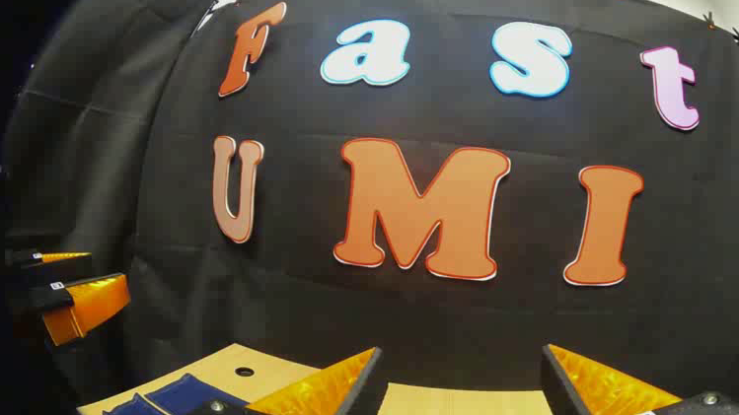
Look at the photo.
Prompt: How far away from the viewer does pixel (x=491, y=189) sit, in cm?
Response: 61.0

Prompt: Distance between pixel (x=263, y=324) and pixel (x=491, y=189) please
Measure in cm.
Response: 75.7

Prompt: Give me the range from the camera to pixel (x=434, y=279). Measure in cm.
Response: 65.9

